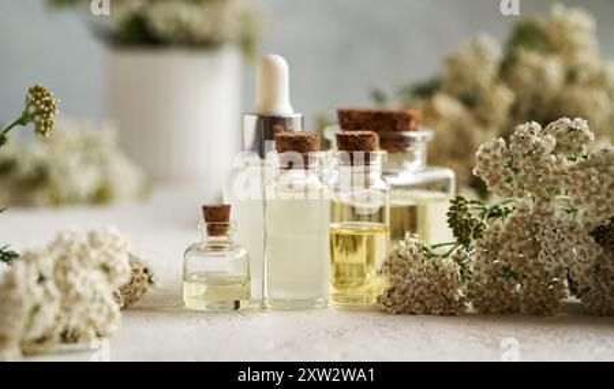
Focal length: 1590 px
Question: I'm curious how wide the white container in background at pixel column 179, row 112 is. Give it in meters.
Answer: 0.124 m

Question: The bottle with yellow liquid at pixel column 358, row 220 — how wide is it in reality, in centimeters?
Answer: 2.4 cm

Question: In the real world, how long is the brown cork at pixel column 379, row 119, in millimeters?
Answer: 37 mm

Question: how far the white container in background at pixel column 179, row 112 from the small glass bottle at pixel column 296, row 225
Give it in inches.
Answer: 28.6 in

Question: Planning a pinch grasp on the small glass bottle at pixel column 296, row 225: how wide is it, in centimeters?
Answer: 2.6 cm

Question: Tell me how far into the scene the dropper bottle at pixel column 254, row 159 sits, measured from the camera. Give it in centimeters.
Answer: 67.8 cm

